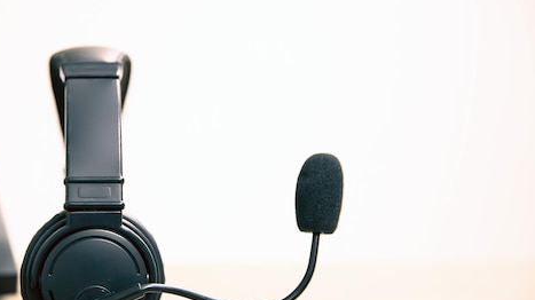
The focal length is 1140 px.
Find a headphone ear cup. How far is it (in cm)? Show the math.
Location: (88, 279)
Edges: (22, 295), (162, 262)
Apparent size = √((162 − 22)² + (295 − 262)²) = 144 px
True size ≈ 7.9 cm
Distance from the camera = focal length × true size / apparent size = 1140 × 7.9 / 144 = 62.5 cm
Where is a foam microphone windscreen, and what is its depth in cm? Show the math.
Location: (319, 194)
Edges: (315, 231), (323, 155)
Apparent size = √((323 − 315)² + (231 − 155)²) = 76 px
True size ≈ 4.2 cm
Distance from the camera = focal length × true size / apparent size = 1140 × 4.2 / 76 = 63.0 cm
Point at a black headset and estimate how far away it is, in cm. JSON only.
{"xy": [109, 244], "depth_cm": 62.6}
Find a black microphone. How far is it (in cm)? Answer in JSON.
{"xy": [308, 220], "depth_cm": 61.9}
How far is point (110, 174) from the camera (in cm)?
62.9
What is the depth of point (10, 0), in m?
1.106
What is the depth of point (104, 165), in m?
0.629
